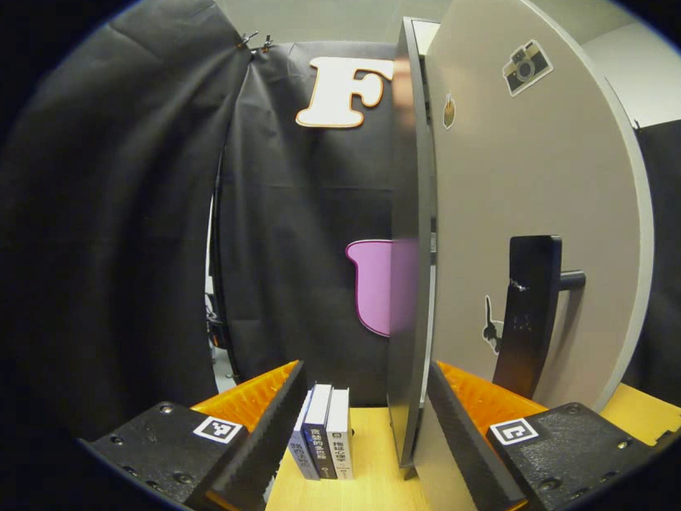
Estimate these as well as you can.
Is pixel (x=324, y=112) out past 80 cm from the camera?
nope
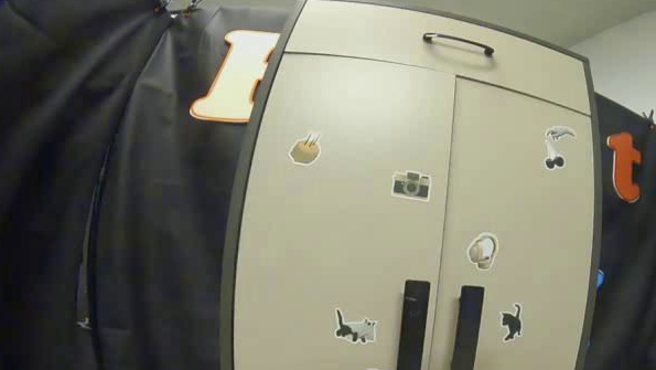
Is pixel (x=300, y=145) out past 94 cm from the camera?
nope
